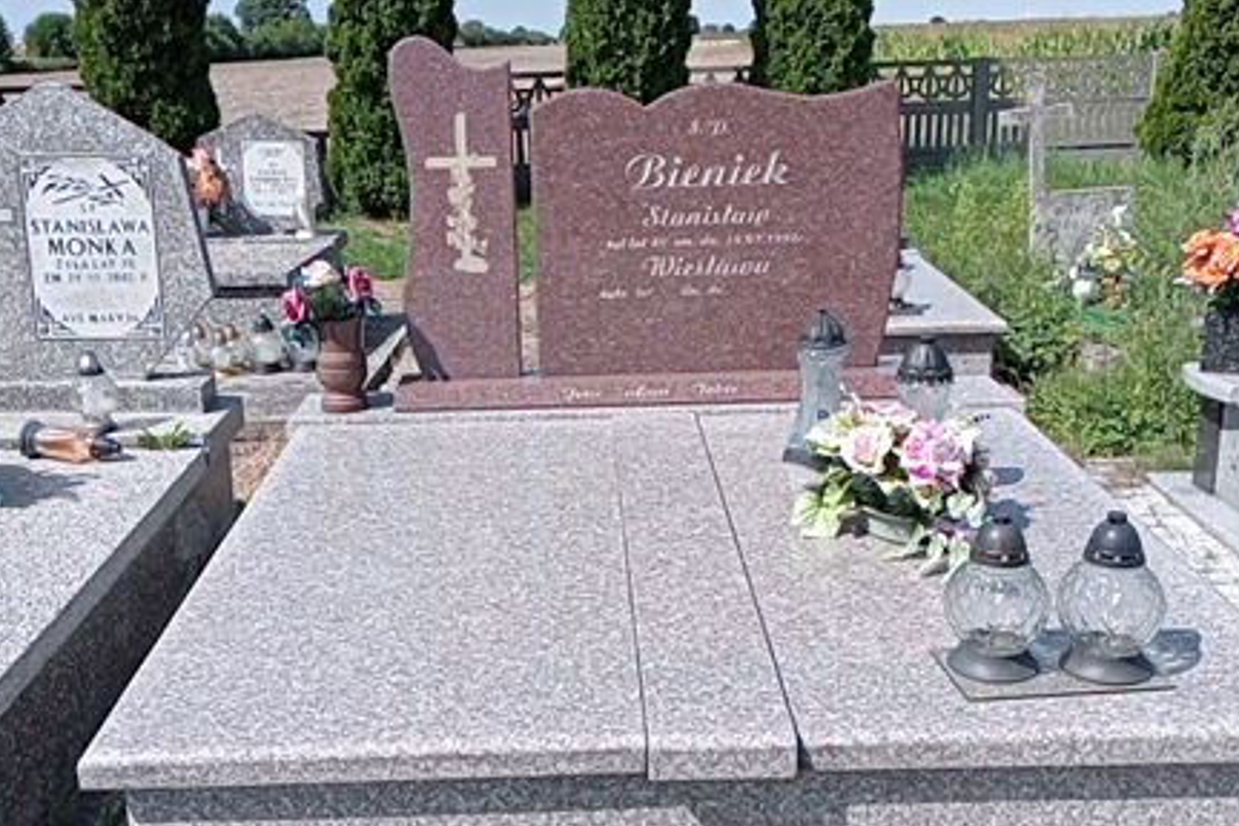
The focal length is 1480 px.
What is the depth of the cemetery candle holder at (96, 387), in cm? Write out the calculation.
Edge pixels: (92, 351), (96, 428)
Actual size ≈ 19.8 cm
Apparent size = √((96 - 92)² + (428 - 351)²) = 77 px
Distance from the camera = focal length × actual size / apparent size = 1480 × 19.8 / 77 = 380.6 cm
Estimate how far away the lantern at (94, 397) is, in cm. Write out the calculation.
Edge pixels: (92, 351), (96, 428)
Actual size ≈ 19.8 cm
Apparent size = √((96 - 92)² + (428 - 351)²) = 77 px
Distance from the camera = focal length × actual size / apparent size = 1480 × 19.8 / 77 = 380.6 cm
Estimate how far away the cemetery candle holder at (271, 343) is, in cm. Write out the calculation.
Edge pixels: (260, 312), (273, 373)
Actual size ≈ 24.2 cm
Apparent size = √((273 - 260)² + (373 - 312)²) = 62 px
Distance from the camera = focal length × actual size / apparent size = 1480 × 24.2 / 62 = 577.7 cm
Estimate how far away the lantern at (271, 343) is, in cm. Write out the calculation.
Edge pixels: (260, 312), (273, 373)
Actual size ≈ 24.2 cm
Apparent size = √((273 - 260)² + (373 - 312)²) = 62 px
Distance from the camera = focal length × actual size / apparent size = 1480 × 24.2 / 62 = 577.7 cm
